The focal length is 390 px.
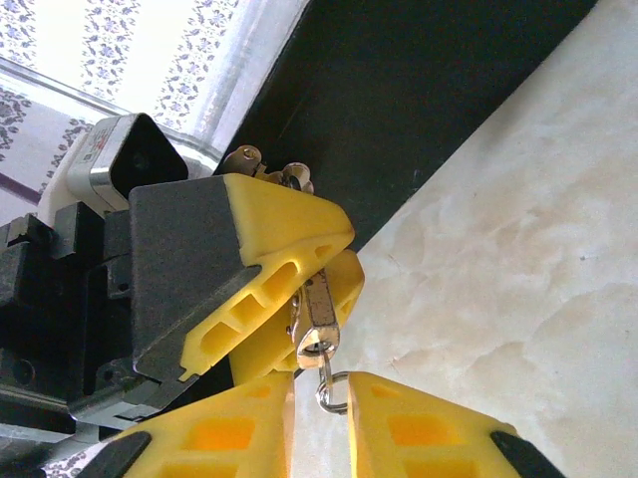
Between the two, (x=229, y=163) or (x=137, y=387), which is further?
(x=229, y=163)

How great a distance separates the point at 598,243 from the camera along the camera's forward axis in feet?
0.358

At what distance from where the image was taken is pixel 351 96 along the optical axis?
0.437 feet

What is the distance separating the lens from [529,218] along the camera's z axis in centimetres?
12.9

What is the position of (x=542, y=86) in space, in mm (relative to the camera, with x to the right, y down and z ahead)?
(81, -57, 140)

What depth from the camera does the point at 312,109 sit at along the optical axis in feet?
0.440

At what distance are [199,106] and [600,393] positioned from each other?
0.784 m

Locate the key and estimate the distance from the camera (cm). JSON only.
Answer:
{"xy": [317, 314], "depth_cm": 11.1}

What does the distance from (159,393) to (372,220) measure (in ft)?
0.398

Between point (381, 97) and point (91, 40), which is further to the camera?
point (91, 40)

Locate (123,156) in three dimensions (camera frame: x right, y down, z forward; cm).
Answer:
(-7.9, -3.5, 15.7)

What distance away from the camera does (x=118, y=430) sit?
11.2 centimetres

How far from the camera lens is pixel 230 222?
10.8 centimetres

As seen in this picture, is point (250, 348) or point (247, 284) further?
point (250, 348)

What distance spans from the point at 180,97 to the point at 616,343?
783mm

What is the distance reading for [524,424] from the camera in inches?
4.39

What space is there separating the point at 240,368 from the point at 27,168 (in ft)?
2.528

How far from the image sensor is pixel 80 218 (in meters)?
0.123

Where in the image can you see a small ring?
(332, 393)
